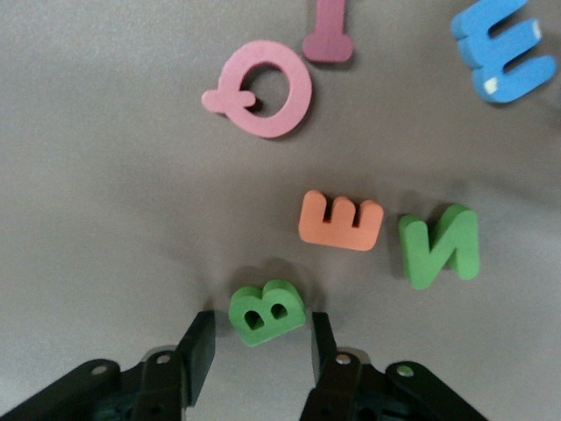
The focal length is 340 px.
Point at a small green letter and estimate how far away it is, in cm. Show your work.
Location: (452, 243)
Edges: (403, 254), (478, 238)
Apparent span = sqrt((478 - 403)^2 + (254 - 238)^2) = 77 px
Physical span ≈ 3.1 cm
Depth = focal length * physical span / apparent span = 340 * 3.1 / 77 = 13.7 cm
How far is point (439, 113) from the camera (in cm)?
13.0
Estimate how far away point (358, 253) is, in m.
0.148
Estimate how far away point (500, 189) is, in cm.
14.0
